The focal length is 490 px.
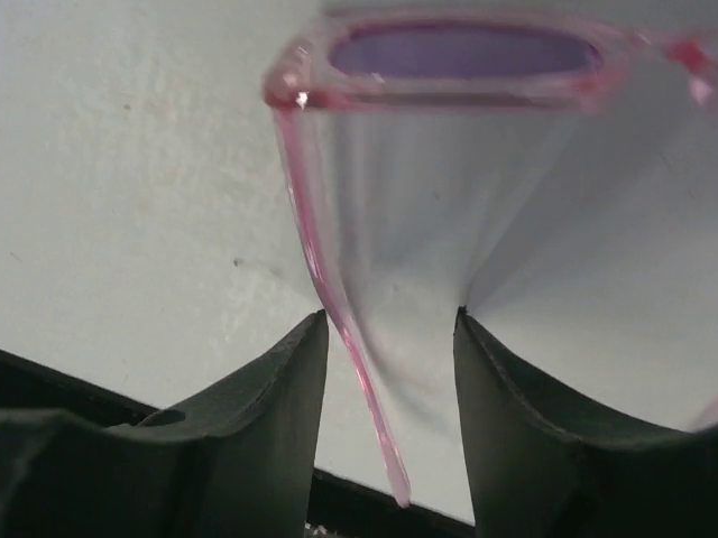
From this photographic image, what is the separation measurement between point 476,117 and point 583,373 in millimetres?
96

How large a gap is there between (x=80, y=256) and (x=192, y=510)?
0.130 m

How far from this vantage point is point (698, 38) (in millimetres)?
101

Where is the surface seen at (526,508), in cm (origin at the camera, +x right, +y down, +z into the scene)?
(2.5, 3.5, 6.9)

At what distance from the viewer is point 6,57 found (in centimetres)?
12.8

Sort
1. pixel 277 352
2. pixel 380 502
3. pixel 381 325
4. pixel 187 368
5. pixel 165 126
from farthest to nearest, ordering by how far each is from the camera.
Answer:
pixel 380 502 → pixel 187 368 → pixel 381 325 → pixel 165 126 → pixel 277 352

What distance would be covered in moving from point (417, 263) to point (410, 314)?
2.0 cm

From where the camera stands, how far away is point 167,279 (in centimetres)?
16.2

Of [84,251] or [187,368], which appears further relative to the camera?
[187,368]

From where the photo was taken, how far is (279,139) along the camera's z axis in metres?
0.129

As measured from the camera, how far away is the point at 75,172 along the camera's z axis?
144 millimetres

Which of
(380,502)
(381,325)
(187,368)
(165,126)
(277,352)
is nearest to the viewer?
(277,352)

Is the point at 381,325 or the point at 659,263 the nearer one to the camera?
the point at 659,263

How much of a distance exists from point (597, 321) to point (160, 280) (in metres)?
0.140

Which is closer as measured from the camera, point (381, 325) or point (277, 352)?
point (277, 352)

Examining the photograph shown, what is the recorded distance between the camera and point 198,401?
84 millimetres

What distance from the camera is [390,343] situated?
16.3cm

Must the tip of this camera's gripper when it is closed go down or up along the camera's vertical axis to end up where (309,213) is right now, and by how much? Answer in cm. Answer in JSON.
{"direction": "up", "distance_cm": 3.3}

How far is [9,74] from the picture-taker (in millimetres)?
131

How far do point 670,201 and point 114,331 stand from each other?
18.3 cm

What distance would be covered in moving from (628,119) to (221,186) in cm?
10.9

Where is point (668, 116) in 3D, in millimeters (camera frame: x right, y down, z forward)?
(75, -37, 111)

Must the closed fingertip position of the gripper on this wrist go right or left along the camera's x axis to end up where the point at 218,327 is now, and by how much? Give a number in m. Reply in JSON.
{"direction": "left", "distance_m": 0.058}

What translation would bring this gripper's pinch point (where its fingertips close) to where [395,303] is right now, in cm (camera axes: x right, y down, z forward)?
(0.2, -0.6, 0.4)

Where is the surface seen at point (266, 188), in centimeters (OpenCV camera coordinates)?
(-2.6, -2.2, 13.8)

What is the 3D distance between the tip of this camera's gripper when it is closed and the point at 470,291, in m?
0.027

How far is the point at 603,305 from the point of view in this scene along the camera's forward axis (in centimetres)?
14.3
